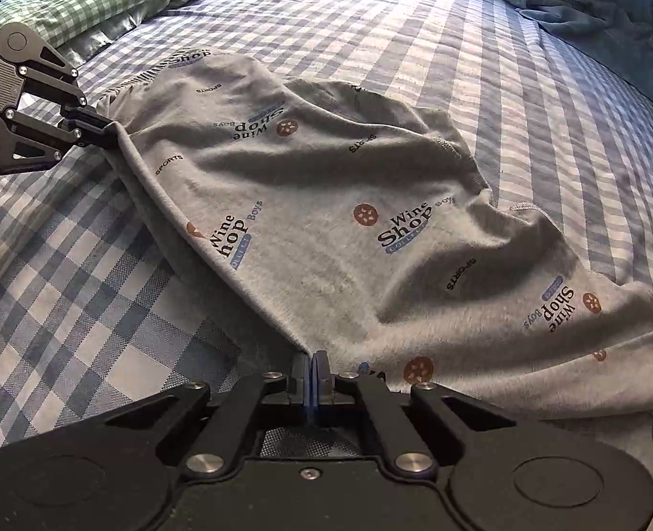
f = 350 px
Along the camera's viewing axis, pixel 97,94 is 13 in out.
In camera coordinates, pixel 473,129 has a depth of 12 in.
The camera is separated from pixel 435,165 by 10 in.
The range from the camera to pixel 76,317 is 7 in.
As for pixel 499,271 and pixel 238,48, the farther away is pixel 238,48.
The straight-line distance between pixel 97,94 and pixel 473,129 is 16 in.
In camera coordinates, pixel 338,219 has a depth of 9 in.
